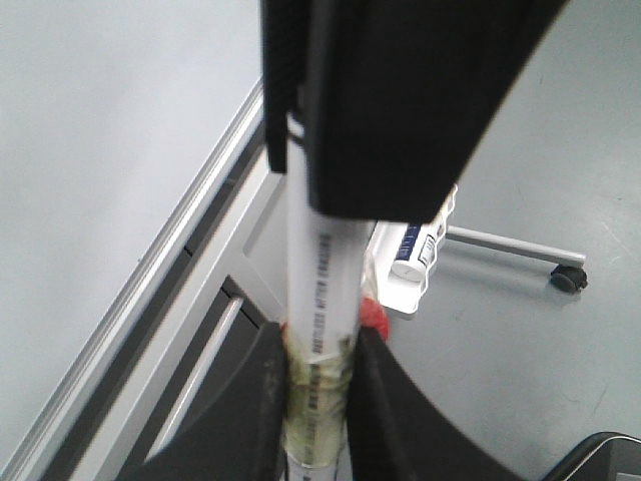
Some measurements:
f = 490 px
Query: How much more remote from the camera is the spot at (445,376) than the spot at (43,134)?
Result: 78.9 centimeters
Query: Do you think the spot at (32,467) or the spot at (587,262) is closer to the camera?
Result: The spot at (32,467)
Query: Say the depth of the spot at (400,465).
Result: 6.4 centimeters
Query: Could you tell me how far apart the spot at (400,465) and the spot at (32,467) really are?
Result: 23.0 centimeters
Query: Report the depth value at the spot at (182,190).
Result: 28.1 centimeters
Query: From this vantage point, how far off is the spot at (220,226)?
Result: 33.3 centimeters
